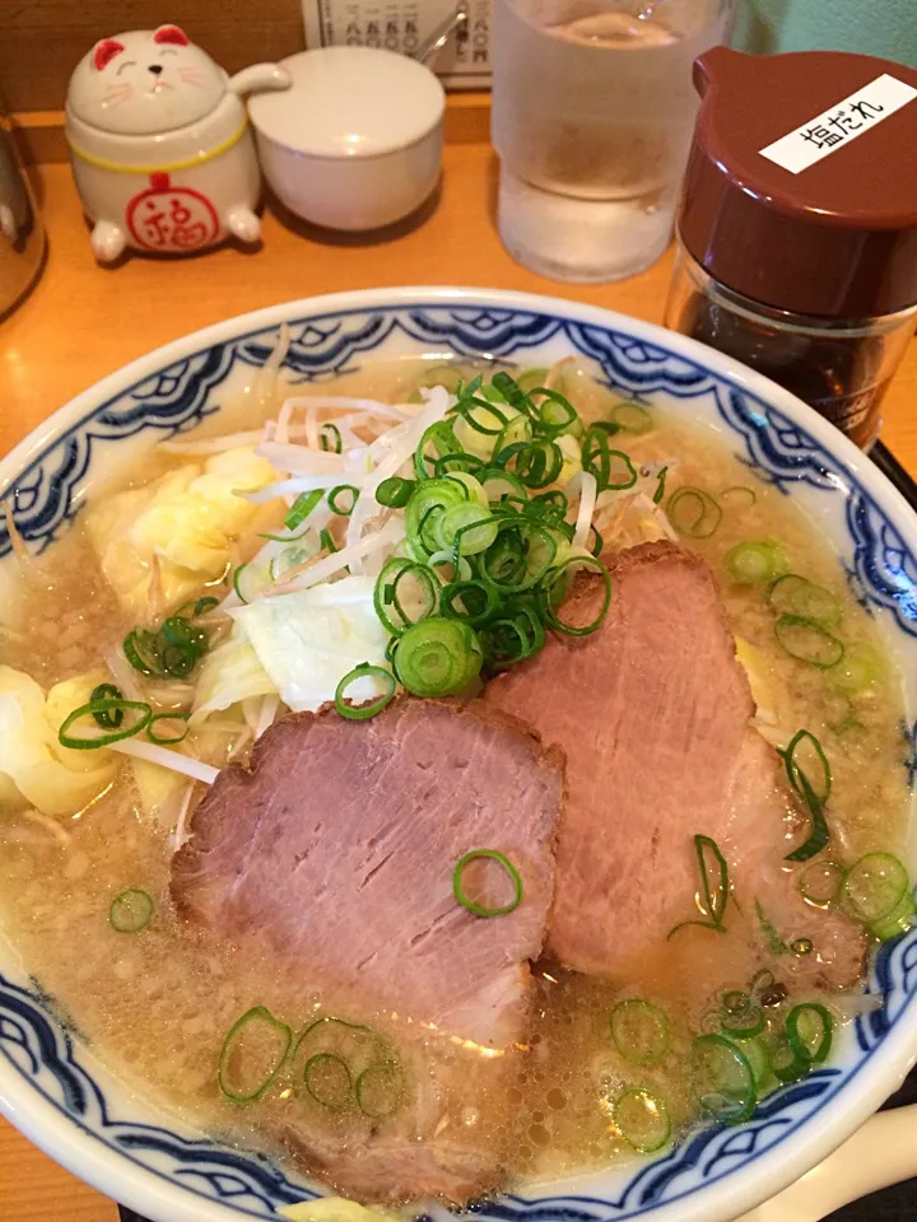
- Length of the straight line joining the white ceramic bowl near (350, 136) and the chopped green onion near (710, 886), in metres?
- Approximately 0.271 metres.
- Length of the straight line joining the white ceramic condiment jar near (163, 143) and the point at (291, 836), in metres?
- Approximately 0.240 metres.
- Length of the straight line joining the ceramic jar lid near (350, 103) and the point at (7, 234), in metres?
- Approximately 0.120 metres.
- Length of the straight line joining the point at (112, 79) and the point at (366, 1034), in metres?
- Approximately 0.304 metres.
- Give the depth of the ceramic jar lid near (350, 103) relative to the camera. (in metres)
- Approximately 0.465 metres.
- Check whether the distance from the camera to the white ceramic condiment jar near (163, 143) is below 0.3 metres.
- No.
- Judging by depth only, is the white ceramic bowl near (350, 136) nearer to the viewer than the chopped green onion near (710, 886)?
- No.
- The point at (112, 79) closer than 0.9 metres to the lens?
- Yes.
